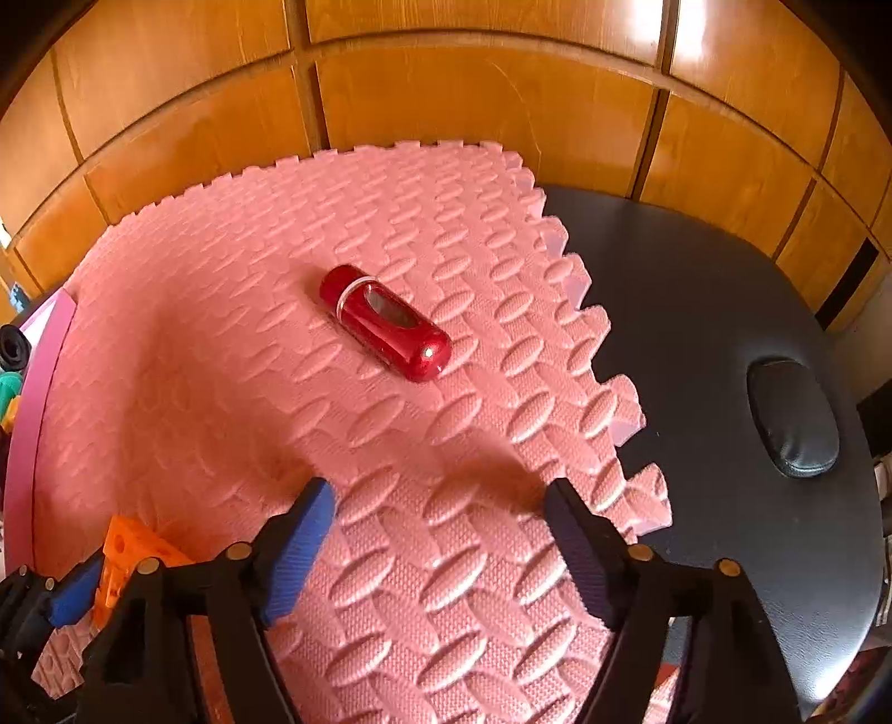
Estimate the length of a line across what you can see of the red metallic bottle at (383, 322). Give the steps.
Physical span ~ 2.4 cm
Endpoints: (365, 345), (402, 299)
Span in the image = sqrt((402 - 365)**2 + (345 - 299)**2) = 59 px
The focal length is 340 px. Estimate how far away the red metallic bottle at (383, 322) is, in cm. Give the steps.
Depth = focal length * physical span / span in the image = 340 * 2.4 / 59 = 13.8 cm
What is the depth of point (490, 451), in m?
0.129
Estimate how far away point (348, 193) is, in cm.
23.7
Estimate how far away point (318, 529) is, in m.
0.097
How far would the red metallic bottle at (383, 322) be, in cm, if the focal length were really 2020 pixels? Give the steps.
Depth = focal length * physical span / span in the image = 2020 * 2.4 / 59 = 82.2 cm
